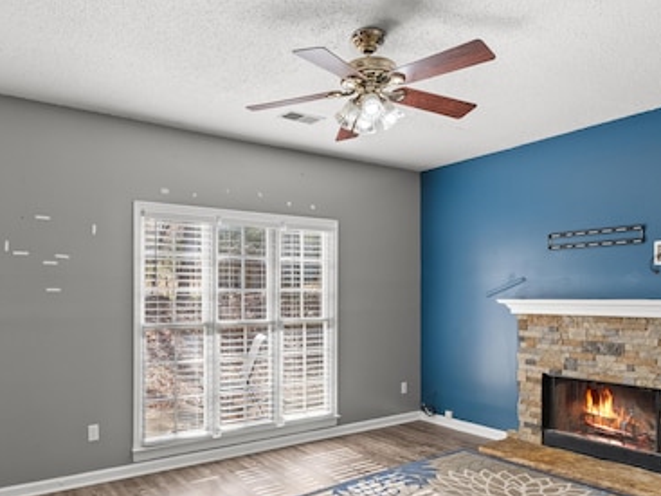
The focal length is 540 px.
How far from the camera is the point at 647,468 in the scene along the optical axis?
426 cm

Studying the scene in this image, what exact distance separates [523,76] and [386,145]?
5.53 feet

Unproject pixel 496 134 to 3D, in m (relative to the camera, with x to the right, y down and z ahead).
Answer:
(1.44, -0.98, 5.00)

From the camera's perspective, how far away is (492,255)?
5.60 metres

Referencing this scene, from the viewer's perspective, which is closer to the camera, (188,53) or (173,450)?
(188,53)

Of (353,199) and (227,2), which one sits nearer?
(227,2)

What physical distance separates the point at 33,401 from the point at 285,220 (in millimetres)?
2653

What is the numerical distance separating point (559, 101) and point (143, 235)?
10.9ft

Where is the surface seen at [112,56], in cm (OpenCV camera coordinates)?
(-130, -112, 320)

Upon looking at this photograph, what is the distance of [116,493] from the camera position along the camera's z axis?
363cm

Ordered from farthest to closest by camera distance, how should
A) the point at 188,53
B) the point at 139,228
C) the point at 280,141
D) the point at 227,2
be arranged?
1. the point at 280,141
2. the point at 139,228
3. the point at 188,53
4. the point at 227,2

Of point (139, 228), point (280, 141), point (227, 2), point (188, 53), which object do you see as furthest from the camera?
point (280, 141)

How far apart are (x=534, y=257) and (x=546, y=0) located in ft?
9.51

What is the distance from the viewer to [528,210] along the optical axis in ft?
17.5

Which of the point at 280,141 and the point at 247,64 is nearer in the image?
the point at 247,64

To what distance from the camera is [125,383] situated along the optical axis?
4.03 meters

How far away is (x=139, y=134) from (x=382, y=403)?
3.65 metres

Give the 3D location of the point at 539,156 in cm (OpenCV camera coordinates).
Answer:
(191, -83, 527)

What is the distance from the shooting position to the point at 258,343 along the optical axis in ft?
16.0

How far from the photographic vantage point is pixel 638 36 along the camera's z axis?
323 centimetres

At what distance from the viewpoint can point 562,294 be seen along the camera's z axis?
5.00 m

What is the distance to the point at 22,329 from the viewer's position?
11.8ft

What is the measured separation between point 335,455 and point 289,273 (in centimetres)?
175
